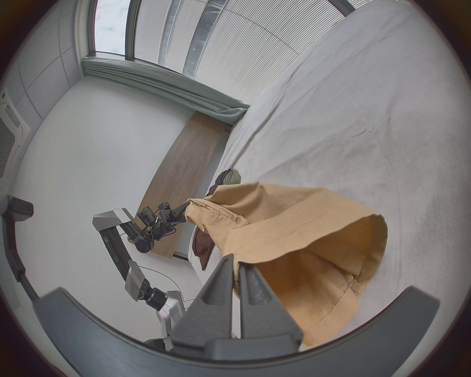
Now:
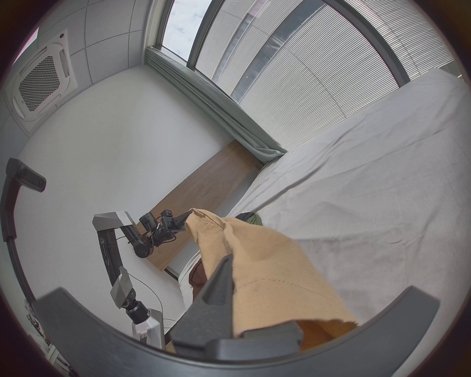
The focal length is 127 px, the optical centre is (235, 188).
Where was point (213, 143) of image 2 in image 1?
[176, 121]
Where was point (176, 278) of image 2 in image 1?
[186, 259]
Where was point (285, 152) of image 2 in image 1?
[248, 106]
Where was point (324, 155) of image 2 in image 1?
[281, 93]
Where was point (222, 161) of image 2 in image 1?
[190, 136]
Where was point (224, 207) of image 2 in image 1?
[206, 178]
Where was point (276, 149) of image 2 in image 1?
[238, 107]
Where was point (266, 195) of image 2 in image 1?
[238, 149]
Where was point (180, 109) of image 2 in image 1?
[133, 102]
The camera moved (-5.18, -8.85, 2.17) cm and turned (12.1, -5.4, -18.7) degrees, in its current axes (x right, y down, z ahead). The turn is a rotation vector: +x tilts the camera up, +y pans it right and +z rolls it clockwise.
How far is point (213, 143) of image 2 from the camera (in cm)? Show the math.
Match in image 1: (176, 121)
Lens distortion: too large to triangulate
Depth by eye ~ 137.5 cm
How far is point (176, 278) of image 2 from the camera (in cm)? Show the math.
Match in image 1: (186, 259)
Lens distortion: too large to triangulate
Depth by eye ~ 79.2 cm
